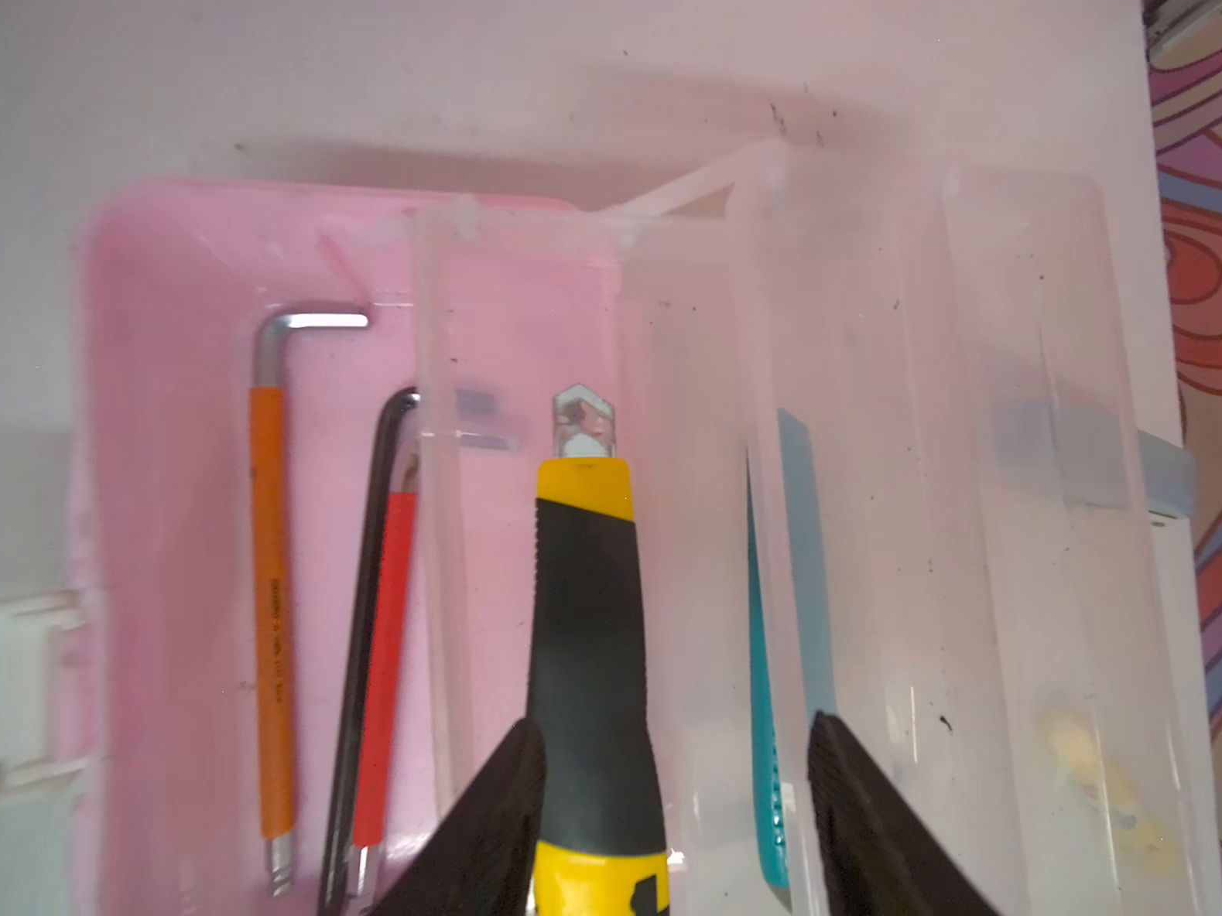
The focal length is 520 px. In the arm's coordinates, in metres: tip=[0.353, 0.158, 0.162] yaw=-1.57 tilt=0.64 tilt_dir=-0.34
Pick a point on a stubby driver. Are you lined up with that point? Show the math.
Stubby driver: pixel (590, 632)
Going straight down, the gripper lands at: (614, 662)
Offset right in the picture: about -0.007 m
Offset up in the picture: about 0.008 m
Picture right, in the arm's axes = (cos(yaw), sin(yaw)) = (cos(-1.57), sin(-1.57)) = (0.001, -1.000)
Picture up, in the arm's axes = (-sin(yaw), cos(yaw)) = (1.000, 0.001)
Move = offset right * picture right + offset up * picture up = -0.007 * (0.001, -1.000) + 0.008 * (1.000, 0.001) = (0.008, 0.007) m
Goal = tip + move = (0.353, 0.158) + (0.008, 0.007) = (0.361, 0.165) m
Length of the move = sqrt(0.008^2 + 0.007^2) = 0.011 m
Lined up (within 0.02 m)? 0.011 < 0.02, so yes
